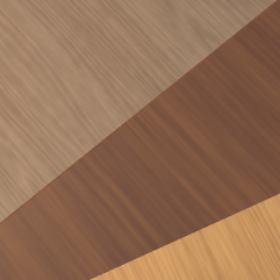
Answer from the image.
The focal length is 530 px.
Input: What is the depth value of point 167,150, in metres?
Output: 0.28 metres.
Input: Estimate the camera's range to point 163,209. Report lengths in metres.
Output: 0.27 metres.
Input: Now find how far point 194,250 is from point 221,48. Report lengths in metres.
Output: 0.11 metres.
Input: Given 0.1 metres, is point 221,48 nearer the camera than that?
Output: No.
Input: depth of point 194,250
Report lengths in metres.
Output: 0.26 metres.
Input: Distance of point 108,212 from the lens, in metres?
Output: 0.27 metres.
